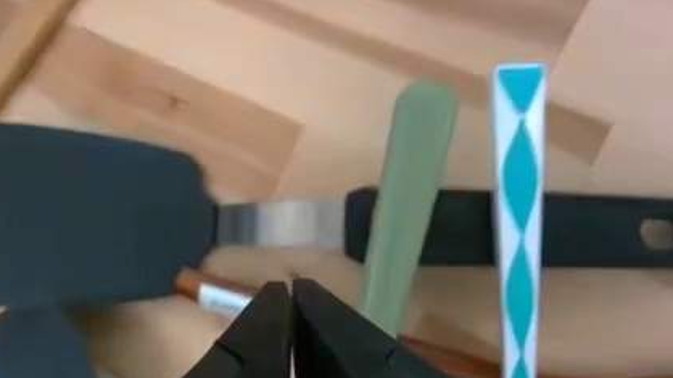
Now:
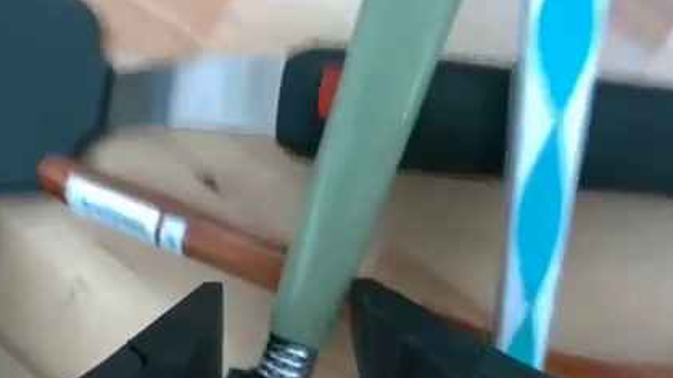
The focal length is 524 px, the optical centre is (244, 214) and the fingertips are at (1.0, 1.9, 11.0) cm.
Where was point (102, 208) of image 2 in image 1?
[226, 305]
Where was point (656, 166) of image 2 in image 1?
[593, 246]
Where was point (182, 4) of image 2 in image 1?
[257, 150]
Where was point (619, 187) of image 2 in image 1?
[574, 264]
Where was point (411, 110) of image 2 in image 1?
[425, 222]
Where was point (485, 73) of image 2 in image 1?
[474, 194]
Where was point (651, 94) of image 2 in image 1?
[582, 199]
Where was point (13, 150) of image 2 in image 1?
[151, 263]
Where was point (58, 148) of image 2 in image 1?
[186, 262]
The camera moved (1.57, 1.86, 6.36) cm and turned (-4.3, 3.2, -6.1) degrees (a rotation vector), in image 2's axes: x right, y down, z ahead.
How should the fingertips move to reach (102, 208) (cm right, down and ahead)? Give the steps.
Match in image 1: (226, 305)
Lens distortion: small
With the camera's turn undone = (226, 305) rotated by (4.3, -3.2, 6.1) degrees = (190, 261)
Shift in x = 190 - 102 = 88 px
Pixels from centre = 190 - 244 = -54 px
Depth = (focal length × move right - pixels from centre × move ahead) / shift = (524 × 1.57 - (-54) × 6.36) / 88 = (822.68 - (-343.44)) / 88 = 1166.12 / 88 = 13.3 cm
Right of the camera = (x - centre x) × depth / focal length = (102 - 244) × 13.3 / 524 = -3.6 cm
Down from the camera = (y - centre y) × depth / focal length = (208 - 214) × 13.3 / 524 = -0.2 cm
From the fingertips = (right, down, depth) - fingertips = (-3.6, -0.2, 13.3) - (1.0, 1.9, 11.0) = (-4.6, -2.1, 2.3) cm
If I closed now, would that point be between the fingertips? no
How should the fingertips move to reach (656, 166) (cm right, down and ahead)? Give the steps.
Match in image 1: (593, 246)
Lens distortion: small
With the camera's turn undone = (593, 246) rotated by (4.3, -3.2, 6.1) degrees = (548, 240)
Shift in x = 548 - 656 = -108 px
Pixels from centre = 548 - 244 = 304 px
Depth = (focal length × move right - pixels from centre × move ahead) / shift = (524 × 1.57 - 304 × 6.36) / (-108) = (822.68 - 1933.44) / (-108) = -1110.76 / (-108) = 10.3 cm
Right of the camera = (x - centre x) × depth / focal length = (656 - 244) × 10.3 / 524 = 8.1 cm
Down from the camera = (y - centre y) × depth / focal length = (166 - 214) × 10.3 / 524 = -0.9 cm
From the fingertips = (right, down, depth) - fingertips = (8.1, -0.9, 10.3) - (1.0, 1.9, 11.0) = (7.1, -2.8, -0.7) cm
If I closed now, would that point be between the fingertips? no
